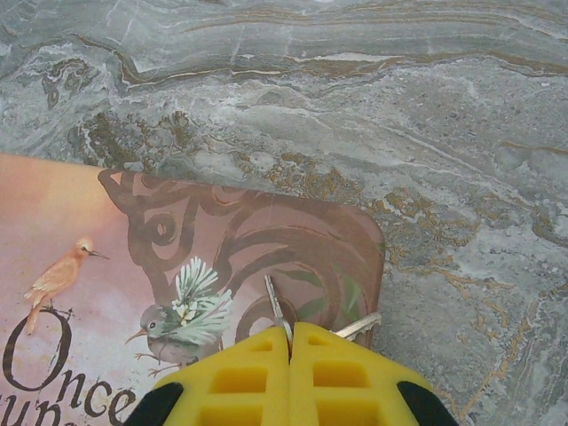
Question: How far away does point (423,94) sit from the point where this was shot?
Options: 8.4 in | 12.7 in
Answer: 8.4 in

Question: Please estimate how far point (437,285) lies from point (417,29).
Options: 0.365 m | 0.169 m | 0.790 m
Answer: 0.169 m

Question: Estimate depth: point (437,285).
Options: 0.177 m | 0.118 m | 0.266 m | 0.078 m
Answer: 0.177 m

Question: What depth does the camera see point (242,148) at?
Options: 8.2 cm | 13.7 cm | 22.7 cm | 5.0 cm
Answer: 22.7 cm

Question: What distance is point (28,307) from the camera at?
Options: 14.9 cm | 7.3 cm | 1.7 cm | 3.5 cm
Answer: 14.9 cm

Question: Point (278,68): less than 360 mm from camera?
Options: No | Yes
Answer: Yes

